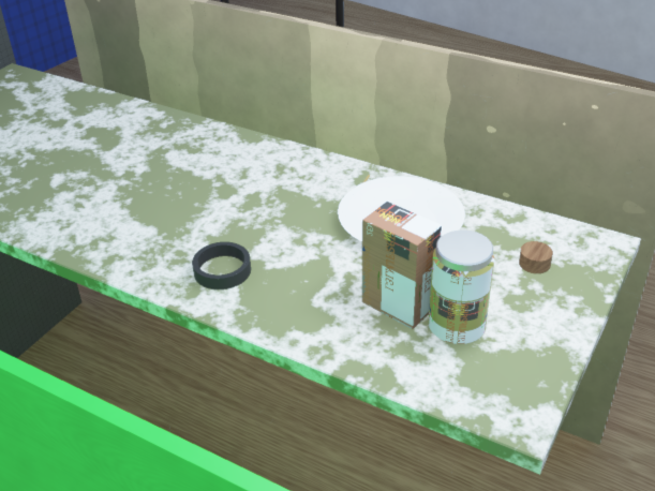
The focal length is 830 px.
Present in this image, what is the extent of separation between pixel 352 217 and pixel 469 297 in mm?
350

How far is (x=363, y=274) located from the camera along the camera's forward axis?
4.091 feet

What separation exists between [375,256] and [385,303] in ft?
0.27

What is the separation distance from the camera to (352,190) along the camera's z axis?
1.48 metres

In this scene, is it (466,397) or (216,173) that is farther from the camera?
(216,173)

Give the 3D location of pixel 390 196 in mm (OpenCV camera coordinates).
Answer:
(114, -88, 1495)

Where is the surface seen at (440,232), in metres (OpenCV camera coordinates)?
(0.159, -0.019, 1.176)

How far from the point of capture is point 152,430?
2.935 ft

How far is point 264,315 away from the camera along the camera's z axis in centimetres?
126.7

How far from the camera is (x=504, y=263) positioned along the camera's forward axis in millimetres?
1352

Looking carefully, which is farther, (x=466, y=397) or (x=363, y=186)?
(x=363, y=186)

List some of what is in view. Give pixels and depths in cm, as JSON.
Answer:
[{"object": "box", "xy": [398, 263], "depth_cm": 118.1}, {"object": "cylinder", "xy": [535, 257], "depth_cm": 131.9}, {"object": "jar", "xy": [461, 286], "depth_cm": 113.6}]

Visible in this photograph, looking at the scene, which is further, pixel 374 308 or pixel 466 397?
pixel 374 308

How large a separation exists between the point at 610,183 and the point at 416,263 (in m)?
0.64

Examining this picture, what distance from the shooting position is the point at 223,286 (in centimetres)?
131.2

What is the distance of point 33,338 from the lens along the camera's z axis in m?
2.33

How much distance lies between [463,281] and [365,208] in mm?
377

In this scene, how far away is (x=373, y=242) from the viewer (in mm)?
1195
